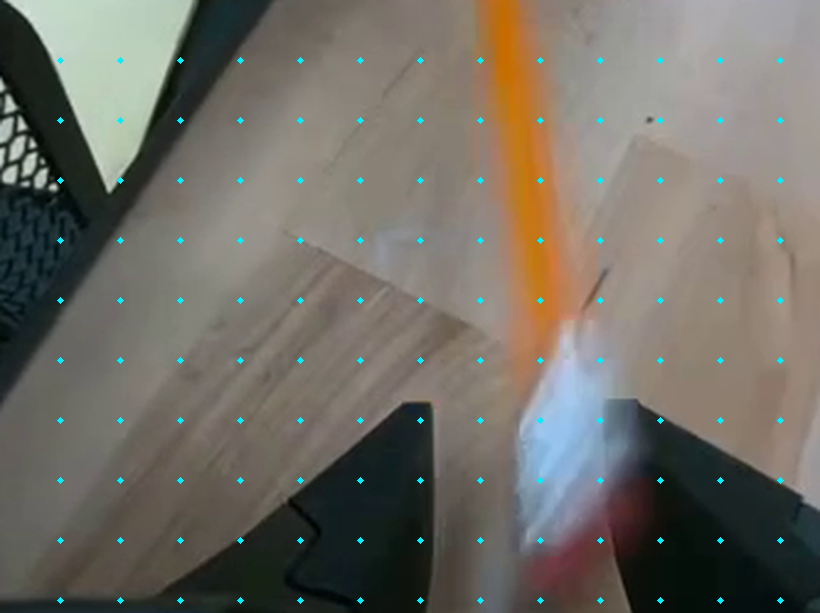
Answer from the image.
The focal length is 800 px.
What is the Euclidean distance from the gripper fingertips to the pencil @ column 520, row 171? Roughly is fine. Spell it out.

five centimetres

